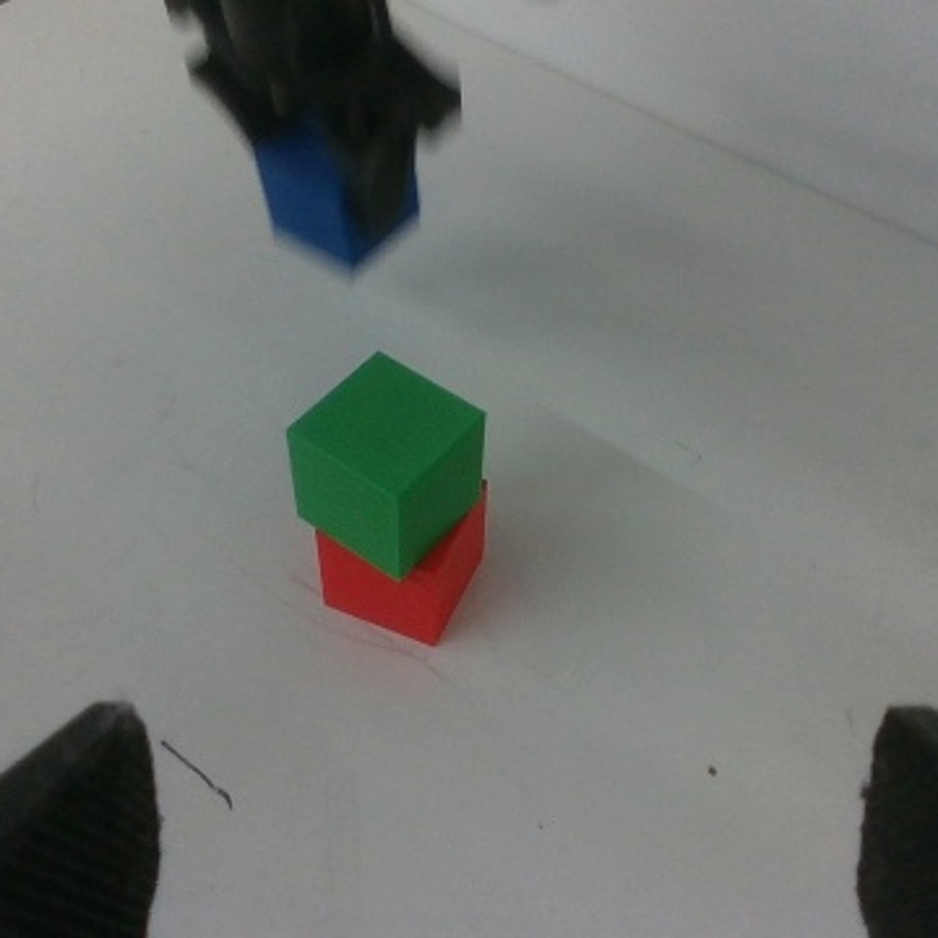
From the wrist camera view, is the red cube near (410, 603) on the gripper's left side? Yes
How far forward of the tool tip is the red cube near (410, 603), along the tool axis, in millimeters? 312 mm
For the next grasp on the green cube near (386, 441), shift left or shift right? Left
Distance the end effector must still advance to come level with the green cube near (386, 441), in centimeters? 28.9 cm
